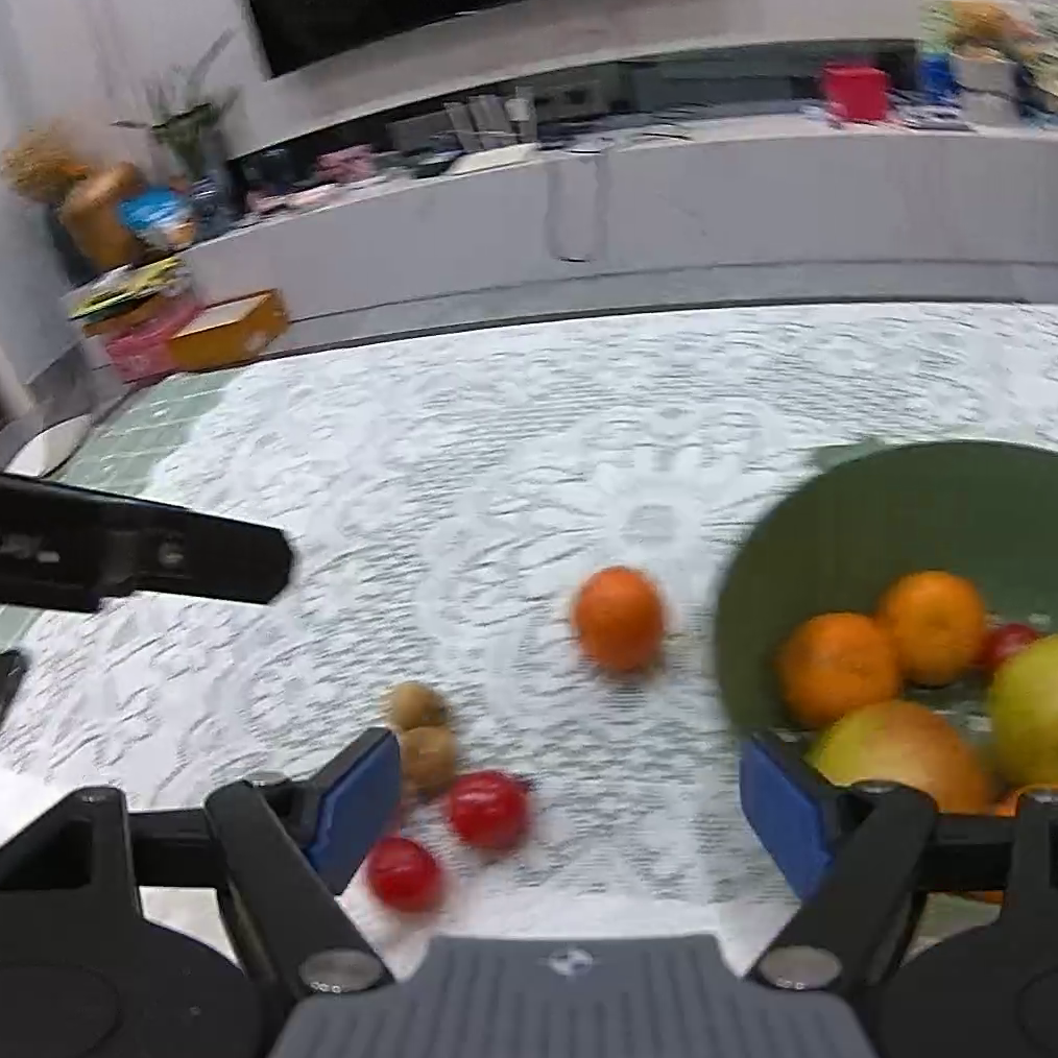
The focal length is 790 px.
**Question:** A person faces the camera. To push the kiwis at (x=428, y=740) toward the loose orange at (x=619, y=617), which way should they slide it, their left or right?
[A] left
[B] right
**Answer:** [A]

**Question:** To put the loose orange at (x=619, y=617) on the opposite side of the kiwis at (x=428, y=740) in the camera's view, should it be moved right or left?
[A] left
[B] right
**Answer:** [A]

